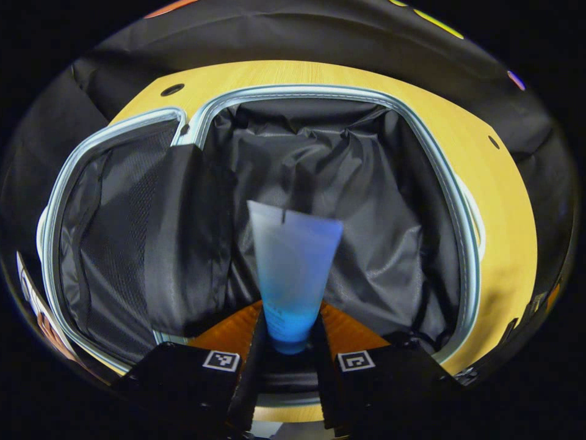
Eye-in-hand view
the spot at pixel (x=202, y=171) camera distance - 0.131 m
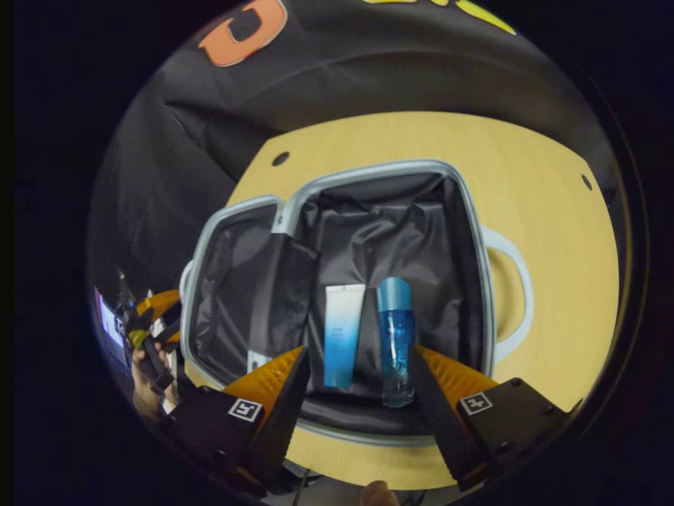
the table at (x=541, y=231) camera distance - 0.260 m
